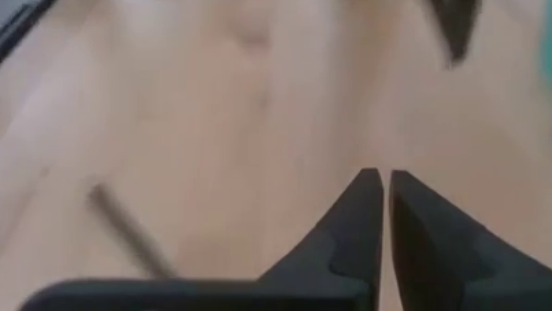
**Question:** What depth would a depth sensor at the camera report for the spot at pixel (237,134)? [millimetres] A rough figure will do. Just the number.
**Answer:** 323

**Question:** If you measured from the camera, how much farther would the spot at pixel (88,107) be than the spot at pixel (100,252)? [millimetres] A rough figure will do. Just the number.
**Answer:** 97

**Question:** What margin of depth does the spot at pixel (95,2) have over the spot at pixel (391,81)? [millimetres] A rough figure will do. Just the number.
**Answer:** 140

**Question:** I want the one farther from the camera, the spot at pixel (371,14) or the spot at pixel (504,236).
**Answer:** spot at pixel (371,14)

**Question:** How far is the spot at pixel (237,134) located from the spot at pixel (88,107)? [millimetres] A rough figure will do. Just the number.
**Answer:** 122

